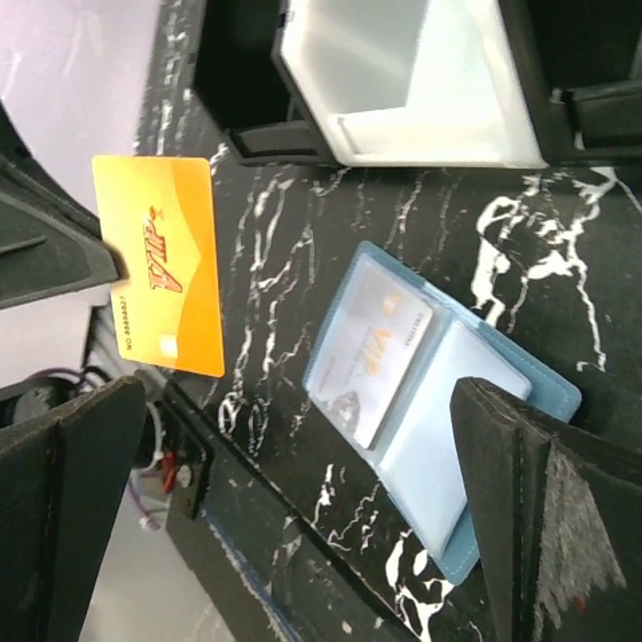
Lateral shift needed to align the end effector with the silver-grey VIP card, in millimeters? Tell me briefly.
Something like 39mm to the right.

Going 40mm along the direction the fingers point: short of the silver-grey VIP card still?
yes

